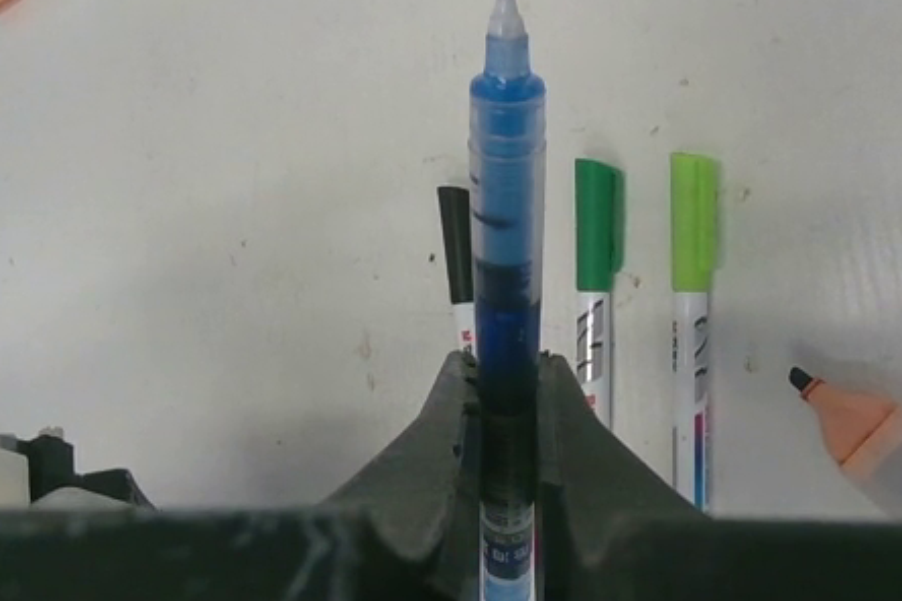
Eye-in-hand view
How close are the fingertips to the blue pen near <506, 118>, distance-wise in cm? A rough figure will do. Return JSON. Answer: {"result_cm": 7}
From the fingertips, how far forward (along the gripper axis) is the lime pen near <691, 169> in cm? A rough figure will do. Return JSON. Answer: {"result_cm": 9}
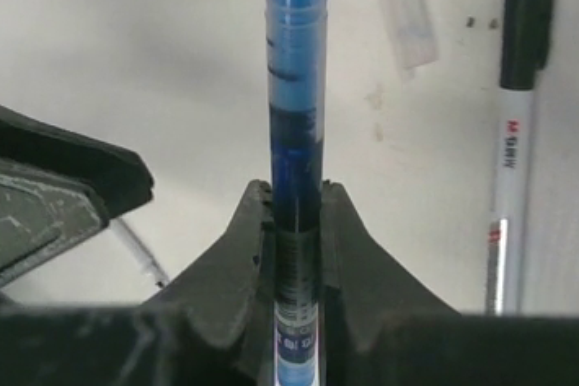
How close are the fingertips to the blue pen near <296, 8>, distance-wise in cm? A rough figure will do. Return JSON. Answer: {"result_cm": 6}
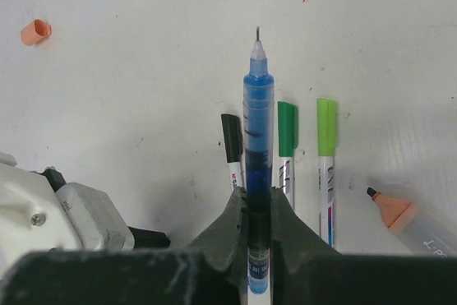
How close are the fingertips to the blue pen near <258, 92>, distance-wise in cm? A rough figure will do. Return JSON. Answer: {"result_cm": 6}
